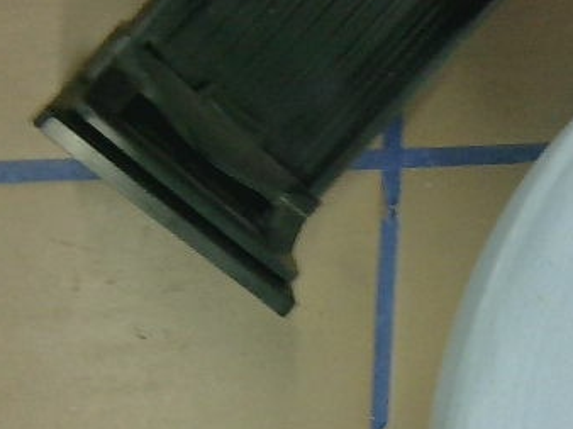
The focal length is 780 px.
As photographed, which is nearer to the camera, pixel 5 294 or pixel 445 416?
pixel 445 416

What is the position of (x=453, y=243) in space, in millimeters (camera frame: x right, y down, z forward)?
(87, 15, 403)

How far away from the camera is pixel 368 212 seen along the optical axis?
0.394 meters

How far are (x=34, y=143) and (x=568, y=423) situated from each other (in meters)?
0.250

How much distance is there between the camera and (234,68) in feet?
1.112

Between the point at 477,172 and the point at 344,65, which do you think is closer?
the point at 344,65

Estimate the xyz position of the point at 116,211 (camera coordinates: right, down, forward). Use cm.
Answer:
(-7.7, -0.2, 36.8)

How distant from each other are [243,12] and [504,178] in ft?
0.525

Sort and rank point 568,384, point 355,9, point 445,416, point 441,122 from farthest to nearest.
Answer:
point 441,122, point 355,9, point 568,384, point 445,416

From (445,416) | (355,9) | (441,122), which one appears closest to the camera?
(445,416)

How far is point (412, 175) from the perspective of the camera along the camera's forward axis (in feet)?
1.286

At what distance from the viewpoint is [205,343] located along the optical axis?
396 mm

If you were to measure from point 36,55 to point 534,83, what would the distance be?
234mm

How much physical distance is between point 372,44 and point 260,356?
0.166 meters

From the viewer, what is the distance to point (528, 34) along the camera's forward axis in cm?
38.2

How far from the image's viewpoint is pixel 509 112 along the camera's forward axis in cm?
39.0

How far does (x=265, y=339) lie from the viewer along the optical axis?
401mm

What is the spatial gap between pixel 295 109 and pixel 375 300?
11.4cm

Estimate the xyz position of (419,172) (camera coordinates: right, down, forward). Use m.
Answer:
(0.067, -0.021, 0.392)

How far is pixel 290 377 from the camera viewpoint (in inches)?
16.10

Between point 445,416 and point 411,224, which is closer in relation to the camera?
point 445,416

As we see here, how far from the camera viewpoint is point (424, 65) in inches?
13.88

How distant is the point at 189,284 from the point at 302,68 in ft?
0.388
